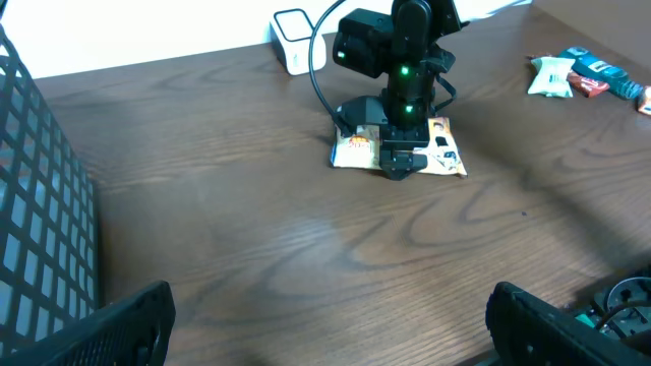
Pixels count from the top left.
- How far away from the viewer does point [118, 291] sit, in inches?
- 15.3 in
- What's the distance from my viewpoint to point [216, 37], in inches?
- 28.0 in
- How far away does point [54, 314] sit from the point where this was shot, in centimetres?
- 25.9 cm
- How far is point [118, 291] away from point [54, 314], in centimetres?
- 13.6 cm
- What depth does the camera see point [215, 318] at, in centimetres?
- 37.7 cm
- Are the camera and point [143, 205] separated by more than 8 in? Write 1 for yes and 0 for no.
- 1
